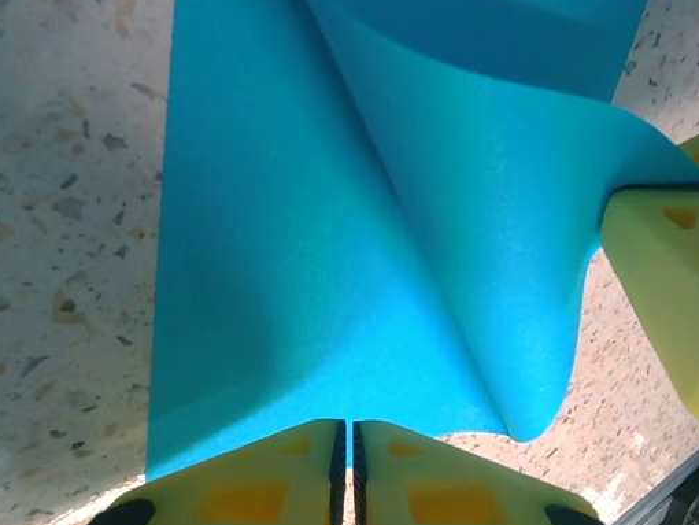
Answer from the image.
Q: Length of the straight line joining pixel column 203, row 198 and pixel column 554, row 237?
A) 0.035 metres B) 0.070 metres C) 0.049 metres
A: B) 0.070 metres
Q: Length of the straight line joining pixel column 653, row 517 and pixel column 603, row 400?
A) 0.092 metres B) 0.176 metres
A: B) 0.176 metres
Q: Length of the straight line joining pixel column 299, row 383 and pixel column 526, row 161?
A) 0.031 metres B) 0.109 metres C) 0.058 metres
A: C) 0.058 metres
